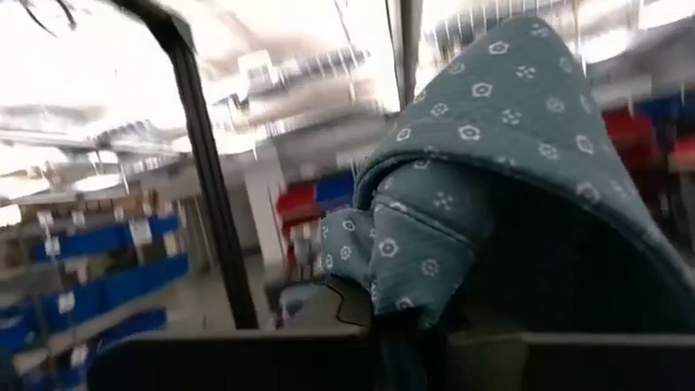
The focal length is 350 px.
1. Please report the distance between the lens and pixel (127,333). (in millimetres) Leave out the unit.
3617
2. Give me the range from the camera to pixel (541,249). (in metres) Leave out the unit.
0.11
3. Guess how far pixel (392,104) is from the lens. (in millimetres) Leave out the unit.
4302
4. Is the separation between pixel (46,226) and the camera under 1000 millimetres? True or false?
False
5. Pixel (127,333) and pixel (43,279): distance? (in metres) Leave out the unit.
1.01
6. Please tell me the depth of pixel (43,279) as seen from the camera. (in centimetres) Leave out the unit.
298
